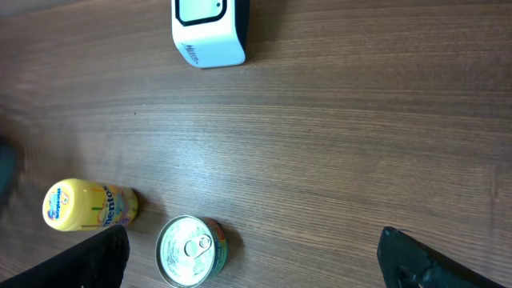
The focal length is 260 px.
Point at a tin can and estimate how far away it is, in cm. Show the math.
Location: (190, 241)
Opposite edges: (156, 251), (227, 251)
Apparent span = 227 - 156 = 71 px
Actual span: about 8.0 cm
Depth = focal length * actual span / apparent span = 260 * 8.0 / 71 = 29.3 cm
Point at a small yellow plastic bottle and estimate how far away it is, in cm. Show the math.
Location: (86, 205)
Opposite edges: (90, 182), (90, 229)
Apparent span = 229 - 182 = 47 px
Actual span: about 5.3 cm
Depth = focal length * actual span / apparent span = 260 * 5.3 / 47 = 29.3 cm
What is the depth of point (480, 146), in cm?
23.9
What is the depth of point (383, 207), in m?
0.253
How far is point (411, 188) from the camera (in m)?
0.249
